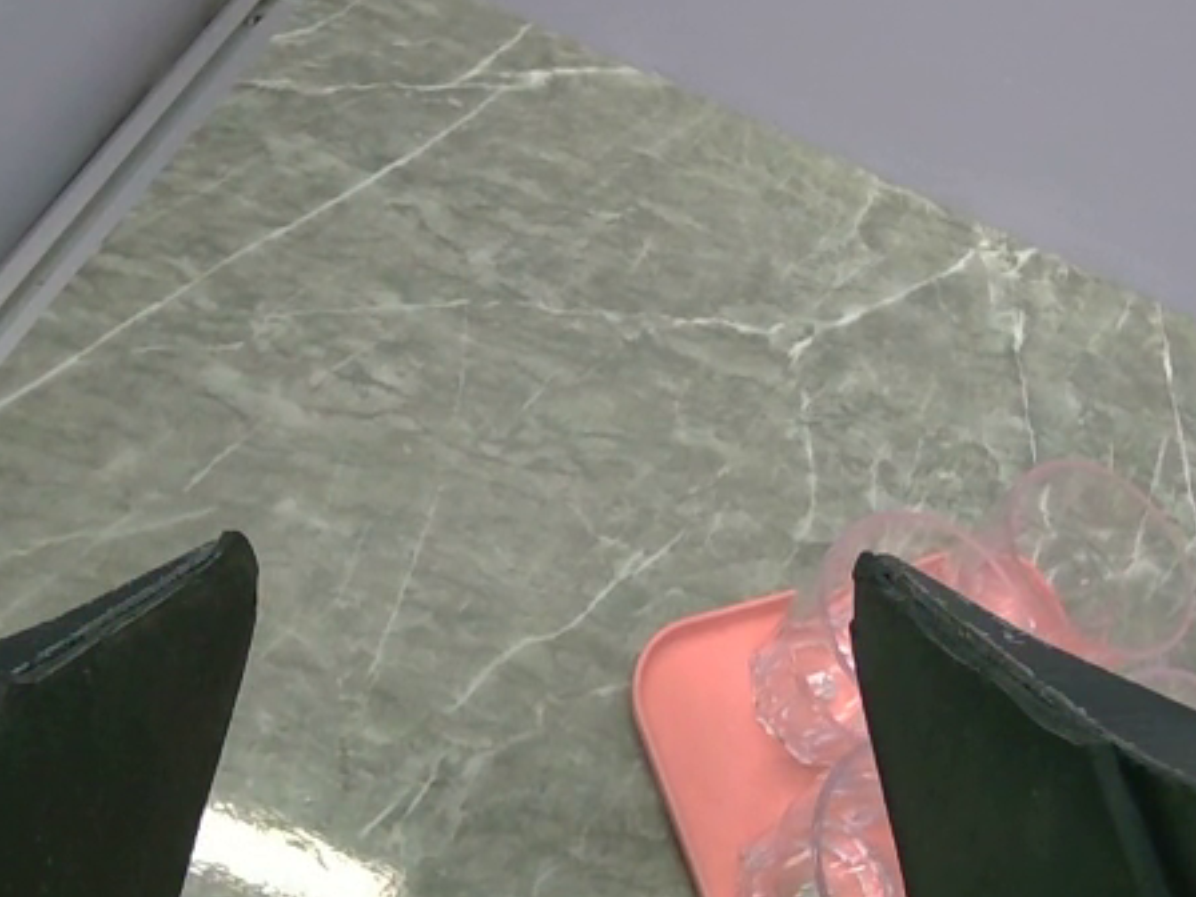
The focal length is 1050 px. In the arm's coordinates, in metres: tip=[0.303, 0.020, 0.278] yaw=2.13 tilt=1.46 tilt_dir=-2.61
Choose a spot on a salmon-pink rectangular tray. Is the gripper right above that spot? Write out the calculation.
Salmon-pink rectangular tray: pixel (730, 780)
Going straight down, the gripper lands at: (368, 892)
Error right in the image ~ 0.135 m
Error up in the image ~ 0.049 m
Image right, in the arm's axes = (cos(yaw), sin(yaw)) = (cos(2.13), sin(2.13)) = (-0.531, 0.848)
Image up, in the arm's axes = (-sin(yaw), cos(yaw)) = (-0.848, -0.531)
Move = error right * image right + error up * image up = 0.135 * (-0.531, 0.848) + 0.049 * (-0.848, -0.531) = (-0.113, 0.088) m
Target = tip + move = (0.303, 0.020) + (-0.113, 0.088) = (0.190, 0.108) m
Distance to move = sqrt((-0.113)**2 + 0.088**2) = 0.143 m
Lined up (within 0.02 m)? 0.143 >= 0.02, so no
